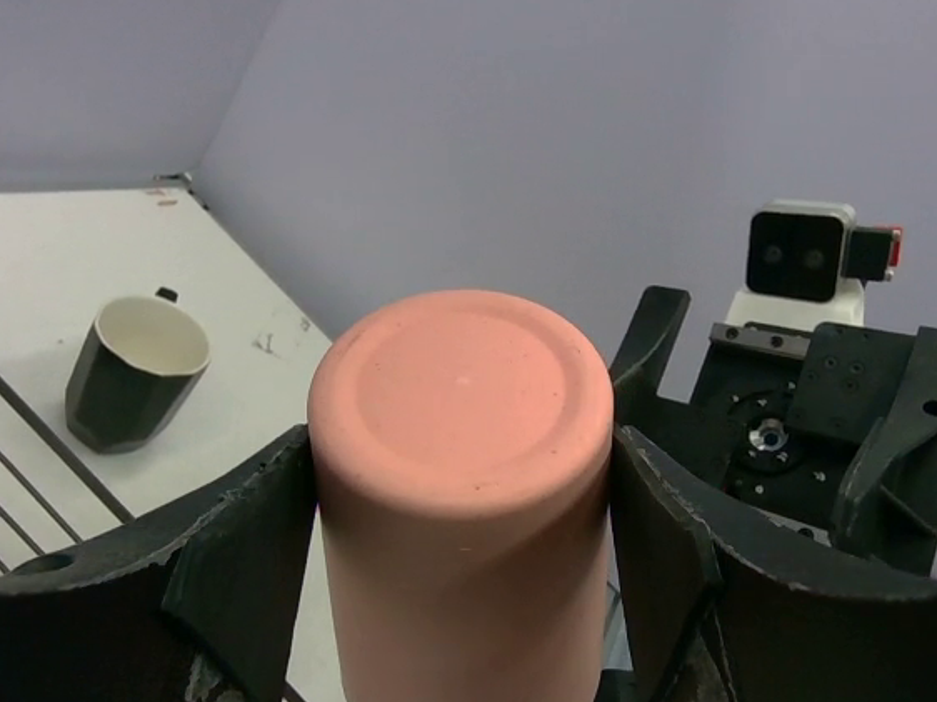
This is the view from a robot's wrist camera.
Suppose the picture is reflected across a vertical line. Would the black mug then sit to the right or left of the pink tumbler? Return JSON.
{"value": "right"}
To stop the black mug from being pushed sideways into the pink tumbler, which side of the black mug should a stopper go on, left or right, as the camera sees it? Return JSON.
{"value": "right"}
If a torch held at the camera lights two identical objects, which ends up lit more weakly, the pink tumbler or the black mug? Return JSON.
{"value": "the black mug"}
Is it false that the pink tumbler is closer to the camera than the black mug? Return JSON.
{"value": "no"}
